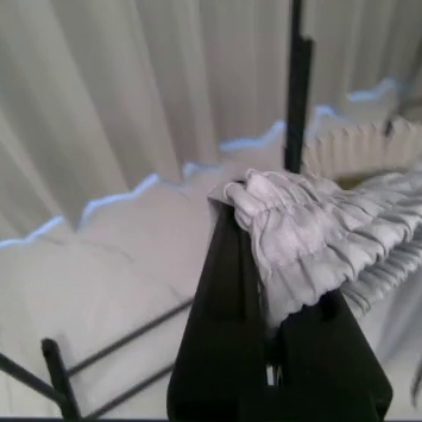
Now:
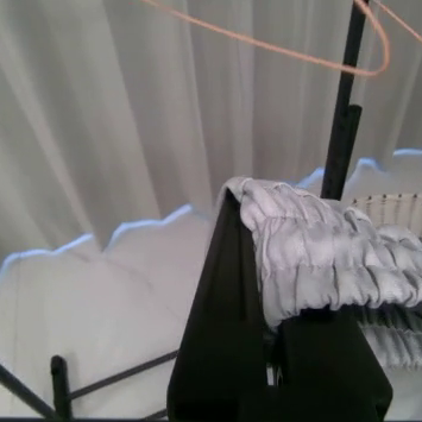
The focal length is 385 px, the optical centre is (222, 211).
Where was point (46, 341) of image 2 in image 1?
[33, 327]
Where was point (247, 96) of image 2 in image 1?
[199, 54]
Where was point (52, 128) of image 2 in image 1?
[2, 109]
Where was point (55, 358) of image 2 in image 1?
[45, 341]
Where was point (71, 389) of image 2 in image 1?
[67, 367]
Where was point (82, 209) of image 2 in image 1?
[47, 191]
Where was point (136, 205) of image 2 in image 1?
[102, 181]
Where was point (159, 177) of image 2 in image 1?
[122, 149]
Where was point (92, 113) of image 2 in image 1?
[41, 89]
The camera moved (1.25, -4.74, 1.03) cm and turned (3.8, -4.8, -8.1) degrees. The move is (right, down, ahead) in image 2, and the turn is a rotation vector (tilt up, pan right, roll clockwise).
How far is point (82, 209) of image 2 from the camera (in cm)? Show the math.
Same point in image 1: (47, 191)
Lens distortion: small
Corrected for the turn = (47, 191) rotated by (-3.8, 4.8, 8.1) degrees = (88, 195)
Disparity in y = 195 − 209 = -14 px
Pixels from centre = 195 − 211 = -16 px
Depth = (focal length × move down − pixels from centre × move ahead) / disparity = (385 × (-4.74) − (-16) × 1.03) / (-14) = (-1824.9 − (-16.48)) / (-14) = -1808.42 / (-14) = 129.2 cm
